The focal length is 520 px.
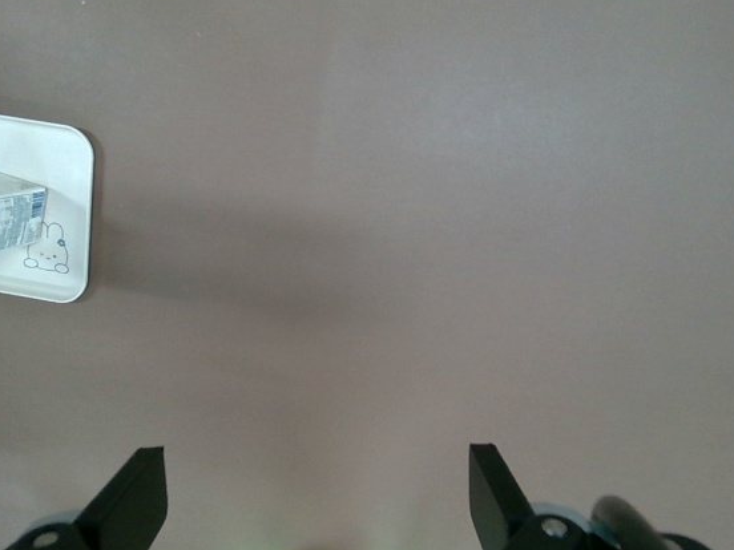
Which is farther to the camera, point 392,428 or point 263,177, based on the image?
point 392,428

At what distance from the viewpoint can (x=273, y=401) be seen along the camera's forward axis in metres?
0.663

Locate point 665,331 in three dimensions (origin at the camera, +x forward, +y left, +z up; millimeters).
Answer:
(616, -353, -67)

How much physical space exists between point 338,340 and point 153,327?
23.8 centimetres

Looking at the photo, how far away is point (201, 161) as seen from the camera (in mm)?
599

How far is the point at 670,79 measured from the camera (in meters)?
0.554

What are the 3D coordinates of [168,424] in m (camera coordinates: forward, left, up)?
(0.679, 0.265, -0.200)

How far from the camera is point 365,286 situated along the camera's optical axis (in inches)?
24.52

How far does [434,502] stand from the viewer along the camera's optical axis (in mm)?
683

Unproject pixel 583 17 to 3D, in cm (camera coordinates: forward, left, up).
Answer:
(54.5, -23.0, 27.4)

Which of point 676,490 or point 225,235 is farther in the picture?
point 676,490

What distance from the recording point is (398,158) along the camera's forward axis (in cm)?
58.8

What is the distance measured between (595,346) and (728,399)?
0.572ft

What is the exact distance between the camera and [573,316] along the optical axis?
618 mm

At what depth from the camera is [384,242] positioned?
0.610 m

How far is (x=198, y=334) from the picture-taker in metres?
0.648

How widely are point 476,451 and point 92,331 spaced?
0.641 m

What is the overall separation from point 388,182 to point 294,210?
0.380ft

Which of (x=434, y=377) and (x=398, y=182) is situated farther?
(x=434, y=377)

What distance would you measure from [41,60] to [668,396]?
2.785 feet

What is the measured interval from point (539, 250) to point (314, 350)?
296 mm
